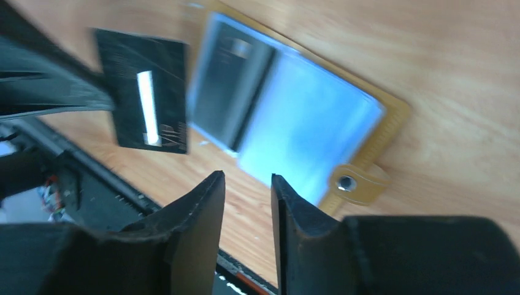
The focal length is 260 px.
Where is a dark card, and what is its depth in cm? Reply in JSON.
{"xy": [143, 62], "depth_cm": 15.5}
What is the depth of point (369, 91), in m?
0.159
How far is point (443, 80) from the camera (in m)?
0.139
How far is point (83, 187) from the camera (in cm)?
39.0
